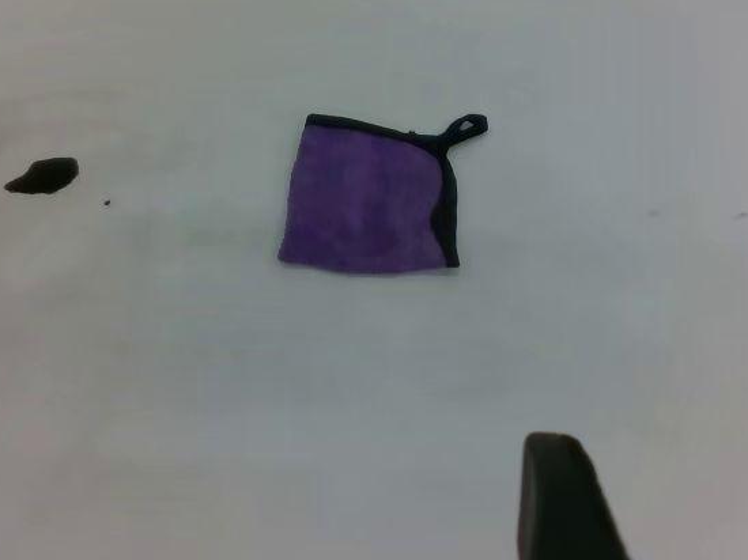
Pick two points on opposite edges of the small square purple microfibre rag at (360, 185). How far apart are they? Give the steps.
Real size ≈ 11.6 cm
Opposite edges: (291, 175), (456, 200)
Size in pixels = √((456 - 291)² + (200 - 175)²) = 167 px
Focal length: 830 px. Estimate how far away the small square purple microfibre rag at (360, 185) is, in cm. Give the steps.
Distance from the camera = focal length × real size / size in pixels = 830 × 11.6 / 167 = 57.7 cm
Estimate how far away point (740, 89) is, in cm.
61.7
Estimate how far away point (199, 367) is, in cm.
50.8
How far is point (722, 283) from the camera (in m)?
0.535
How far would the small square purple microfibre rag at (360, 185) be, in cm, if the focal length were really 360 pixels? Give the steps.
Distance from the camera = focal length × real size / size in pixels = 360 × 11.6 / 167 = 25.0 cm
